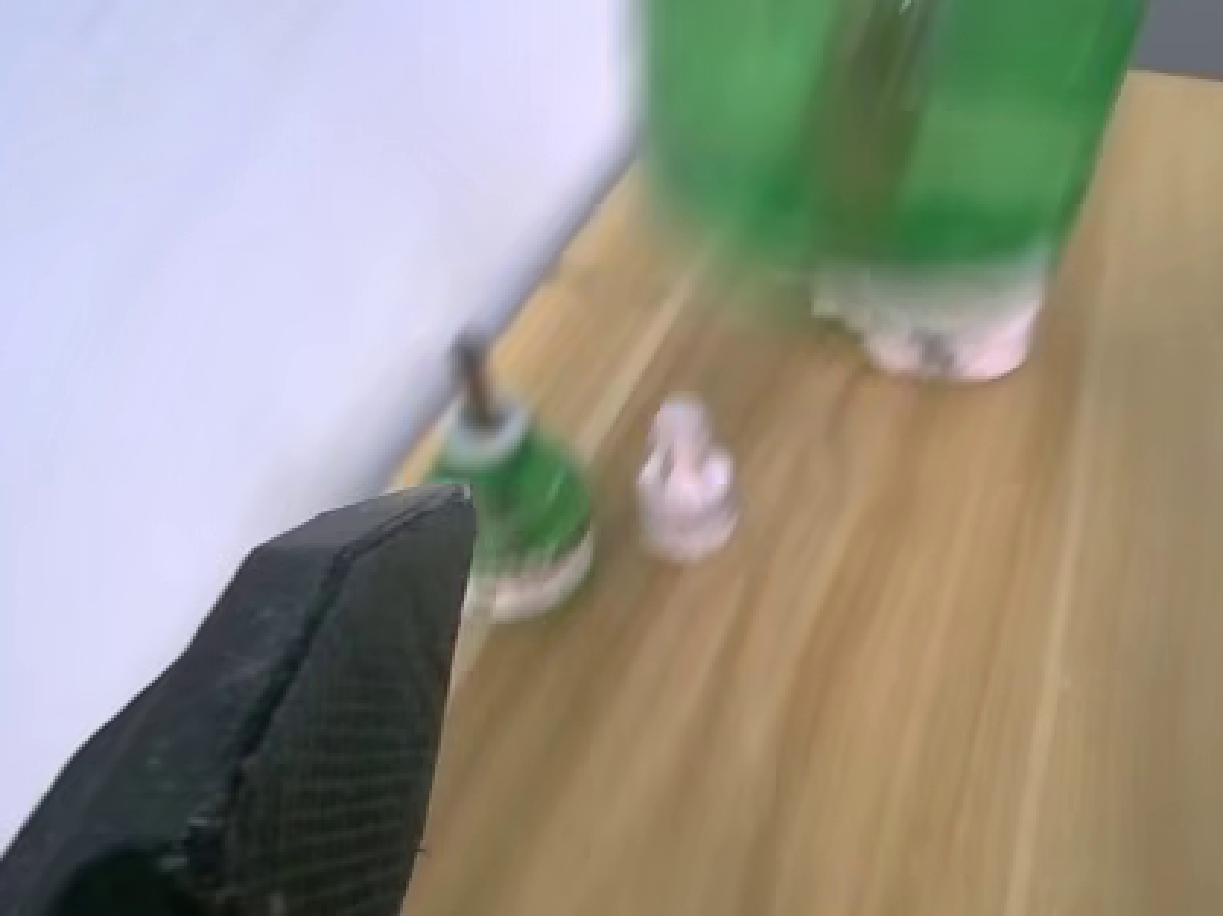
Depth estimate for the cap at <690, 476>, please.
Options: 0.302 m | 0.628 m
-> 0.302 m
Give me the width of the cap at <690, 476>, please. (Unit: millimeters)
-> 25 mm
